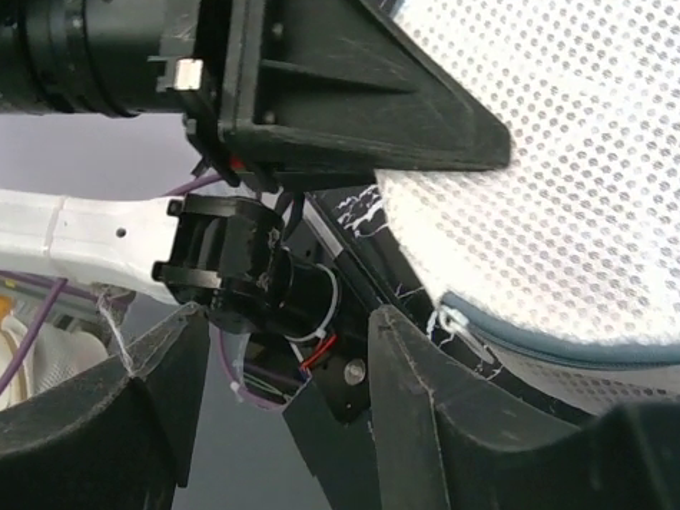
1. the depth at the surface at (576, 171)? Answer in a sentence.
The surface at (576, 171) has a depth from the camera of 179 mm.
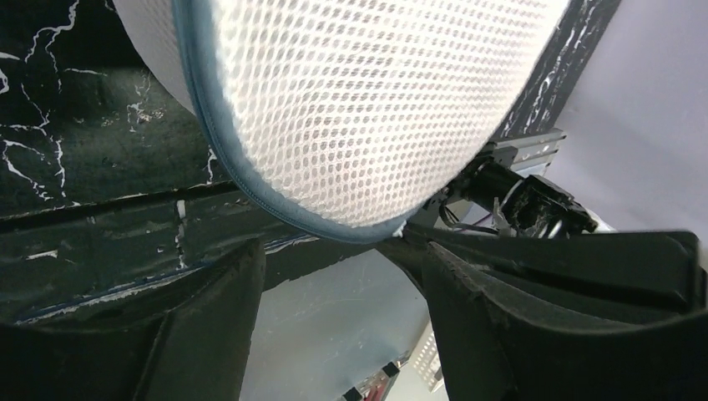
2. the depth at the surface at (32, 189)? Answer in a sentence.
The surface at (32, 189) has a depth from the camera of 178 mm.
